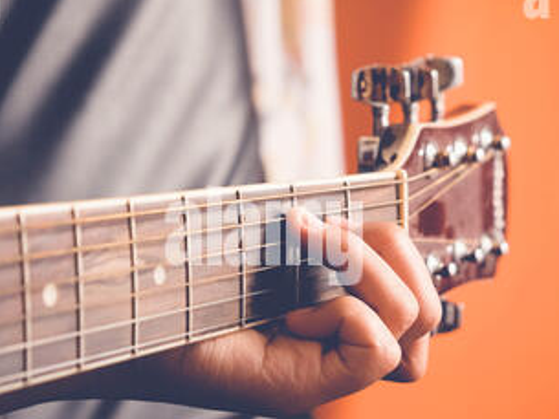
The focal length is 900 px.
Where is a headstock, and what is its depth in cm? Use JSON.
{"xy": [440, 165], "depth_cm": 31.8}
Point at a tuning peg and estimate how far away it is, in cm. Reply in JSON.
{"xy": [374, 94], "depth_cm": 32.7}
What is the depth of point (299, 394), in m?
0.303
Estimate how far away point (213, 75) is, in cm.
42.9
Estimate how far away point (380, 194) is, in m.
0.300
